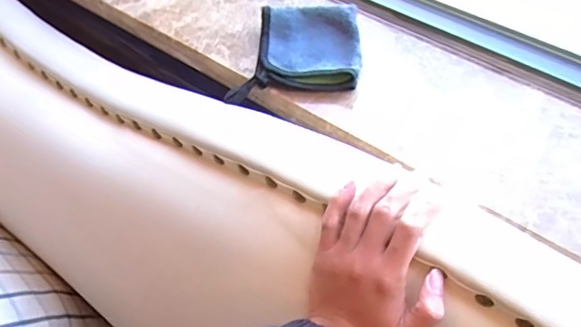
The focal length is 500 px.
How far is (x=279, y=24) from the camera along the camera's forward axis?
539 millimetres

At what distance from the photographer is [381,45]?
0.536m

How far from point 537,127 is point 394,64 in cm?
15.2

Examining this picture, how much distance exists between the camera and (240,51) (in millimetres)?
546

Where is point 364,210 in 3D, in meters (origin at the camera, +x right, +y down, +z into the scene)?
(0.056, 0.036, 0.377)

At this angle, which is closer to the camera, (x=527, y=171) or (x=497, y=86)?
(x=527, y=171)

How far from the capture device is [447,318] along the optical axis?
37.2 cm

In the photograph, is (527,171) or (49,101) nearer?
(527,171)

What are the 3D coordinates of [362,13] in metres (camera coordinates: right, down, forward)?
(0.081, -0.168, 0.562)

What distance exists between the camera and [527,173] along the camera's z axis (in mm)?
446

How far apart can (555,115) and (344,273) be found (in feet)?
0.878

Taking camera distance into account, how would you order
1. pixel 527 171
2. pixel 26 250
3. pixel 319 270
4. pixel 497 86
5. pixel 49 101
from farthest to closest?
1. pixel 26 250
2. pixel 49 101
3. pixel 497 86
4. pixel 527 171
5. pixel 319 270

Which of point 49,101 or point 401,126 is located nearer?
point 401,126

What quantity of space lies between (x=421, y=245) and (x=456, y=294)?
0.043m

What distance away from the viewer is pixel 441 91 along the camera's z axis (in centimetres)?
50.4

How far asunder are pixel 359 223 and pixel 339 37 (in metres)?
0.234

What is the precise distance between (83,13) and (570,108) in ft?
1.942

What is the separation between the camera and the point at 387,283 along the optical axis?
0.365 m

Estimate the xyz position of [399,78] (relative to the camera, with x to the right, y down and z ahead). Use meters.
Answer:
(0.112, -0.088, 0.516)

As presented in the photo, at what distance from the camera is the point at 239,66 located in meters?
0.535

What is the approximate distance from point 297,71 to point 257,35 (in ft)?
0.256

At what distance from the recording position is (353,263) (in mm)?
377

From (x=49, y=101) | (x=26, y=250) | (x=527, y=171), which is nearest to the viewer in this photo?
(x=527, y=171)
